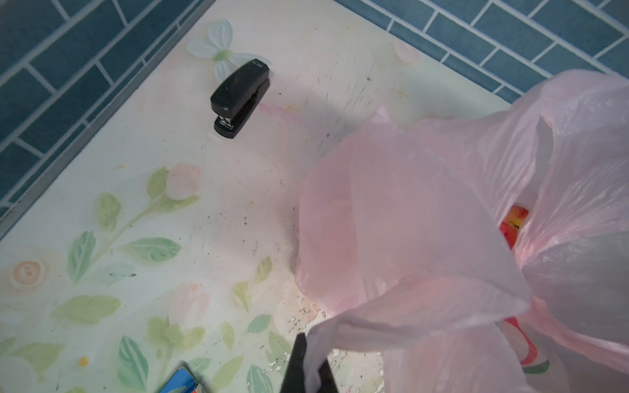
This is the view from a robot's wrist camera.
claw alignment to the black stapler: 8 centimeters to the left, then 9 centimeters up
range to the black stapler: 26 centimeters
